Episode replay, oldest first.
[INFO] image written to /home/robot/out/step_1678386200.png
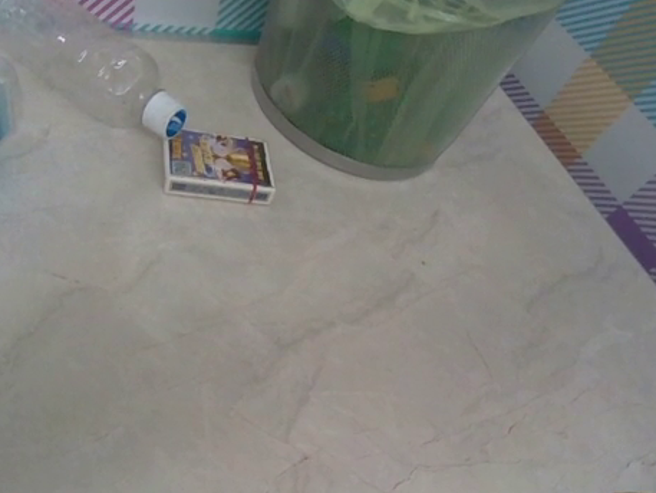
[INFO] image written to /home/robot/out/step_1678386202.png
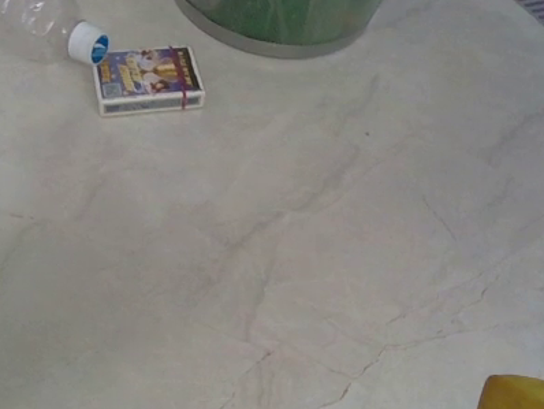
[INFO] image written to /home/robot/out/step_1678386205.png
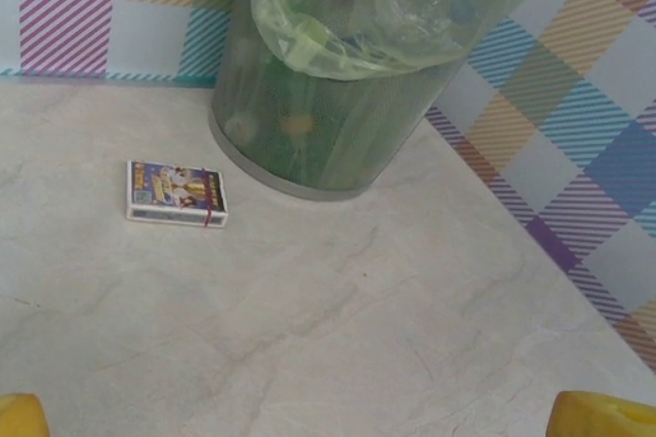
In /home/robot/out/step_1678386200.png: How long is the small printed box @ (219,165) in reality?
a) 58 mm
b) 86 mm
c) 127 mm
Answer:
b
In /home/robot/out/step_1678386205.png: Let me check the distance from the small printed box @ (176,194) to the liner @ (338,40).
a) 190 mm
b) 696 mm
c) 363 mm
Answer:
a
